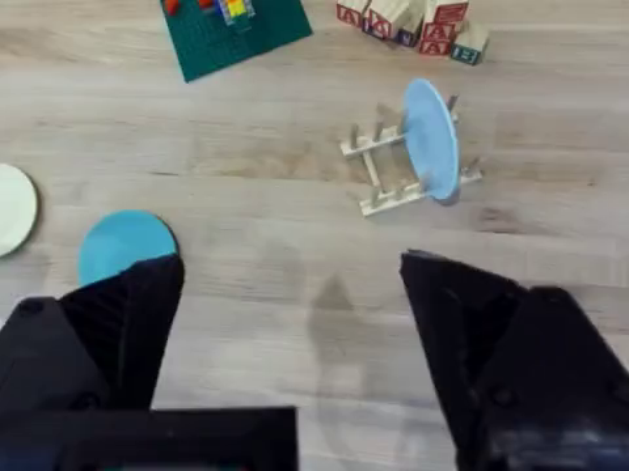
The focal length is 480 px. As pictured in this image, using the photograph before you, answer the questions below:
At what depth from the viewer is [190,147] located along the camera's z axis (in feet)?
1.796

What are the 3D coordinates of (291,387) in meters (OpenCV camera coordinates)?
(-0.024, 0.157, 0.495)

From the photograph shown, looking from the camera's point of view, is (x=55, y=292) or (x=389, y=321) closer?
(x=389, y=321)

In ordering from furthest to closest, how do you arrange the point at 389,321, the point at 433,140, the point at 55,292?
1. the point at 55,292
2. the point at 389,321
3. the point at 433,140

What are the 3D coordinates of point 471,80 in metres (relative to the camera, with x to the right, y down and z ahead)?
(0.170, -0.170, 0.532)

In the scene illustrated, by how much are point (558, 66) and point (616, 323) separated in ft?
0.898

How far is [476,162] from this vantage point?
50.3cm

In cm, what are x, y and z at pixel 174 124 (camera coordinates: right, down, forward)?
(-16.4, -13.0, 55.4)

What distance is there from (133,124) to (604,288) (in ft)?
1.764

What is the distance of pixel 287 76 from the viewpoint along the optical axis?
0.551 m

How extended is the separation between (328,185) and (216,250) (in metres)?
0.142

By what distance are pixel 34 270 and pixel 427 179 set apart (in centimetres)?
44.9

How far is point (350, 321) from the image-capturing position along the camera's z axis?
1.644 ft

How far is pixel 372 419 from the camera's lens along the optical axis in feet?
1.588

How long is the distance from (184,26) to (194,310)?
0.341 meters

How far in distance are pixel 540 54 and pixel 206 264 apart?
1.411 ft

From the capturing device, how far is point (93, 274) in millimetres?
529

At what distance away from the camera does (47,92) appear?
1.887 feet

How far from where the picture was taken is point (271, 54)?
0.558m

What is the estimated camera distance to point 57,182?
55.5 cm

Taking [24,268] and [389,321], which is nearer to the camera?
[389,321]

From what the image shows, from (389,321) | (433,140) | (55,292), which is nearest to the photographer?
(433,140)

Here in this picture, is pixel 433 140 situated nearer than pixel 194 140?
Yes
